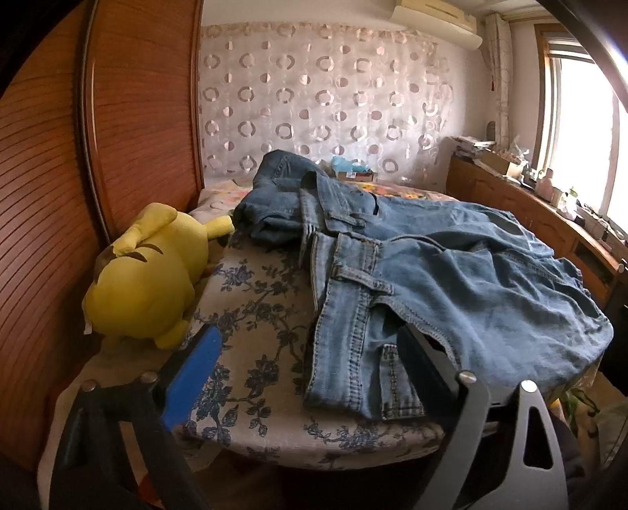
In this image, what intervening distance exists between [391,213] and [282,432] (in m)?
0.34

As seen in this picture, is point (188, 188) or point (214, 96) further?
point (214, 96)

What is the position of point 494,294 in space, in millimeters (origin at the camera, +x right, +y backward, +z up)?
(210, -213, -34)

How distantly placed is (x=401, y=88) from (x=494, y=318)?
2.11 meters

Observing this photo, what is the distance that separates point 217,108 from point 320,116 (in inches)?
34.15

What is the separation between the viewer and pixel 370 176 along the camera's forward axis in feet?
5.89

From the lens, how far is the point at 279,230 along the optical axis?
0.926 feet

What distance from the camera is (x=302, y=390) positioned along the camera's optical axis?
158mm

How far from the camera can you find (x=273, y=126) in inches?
68.36

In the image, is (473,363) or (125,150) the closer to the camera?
(473,363)

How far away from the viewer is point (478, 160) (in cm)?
151.9

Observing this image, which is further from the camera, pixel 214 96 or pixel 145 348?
pixel 214 96

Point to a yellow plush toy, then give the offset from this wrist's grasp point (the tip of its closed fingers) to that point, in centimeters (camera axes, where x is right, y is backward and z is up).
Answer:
(145, 274), offset (-28.1, -22.1, 1.6)

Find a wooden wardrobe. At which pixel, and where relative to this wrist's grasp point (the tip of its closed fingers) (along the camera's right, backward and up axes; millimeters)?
(137, 117), offset (-540, -389, 497)

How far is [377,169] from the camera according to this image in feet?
6.42

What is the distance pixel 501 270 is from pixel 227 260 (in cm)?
36.5

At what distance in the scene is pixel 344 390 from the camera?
0.14 m

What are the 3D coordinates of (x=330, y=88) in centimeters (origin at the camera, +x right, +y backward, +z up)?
(17.6, -156.9, 140.0)

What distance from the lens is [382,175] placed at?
77.95 inches
